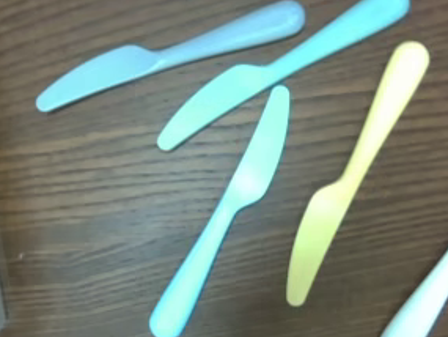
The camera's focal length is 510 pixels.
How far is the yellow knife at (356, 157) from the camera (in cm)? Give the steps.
Actual span ≈ 16.8 cm
Edge pixels: (286, 291), (416, 43)
Apparent span = √((416 - 286)² + (291 - 43)²) = 280 px
Distance from the camera = focal length × actual span / apparent span = 510 × 16.8 / 280 = 30.6 cm
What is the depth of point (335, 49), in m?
0.311
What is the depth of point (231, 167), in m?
0.321
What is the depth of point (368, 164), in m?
0.310
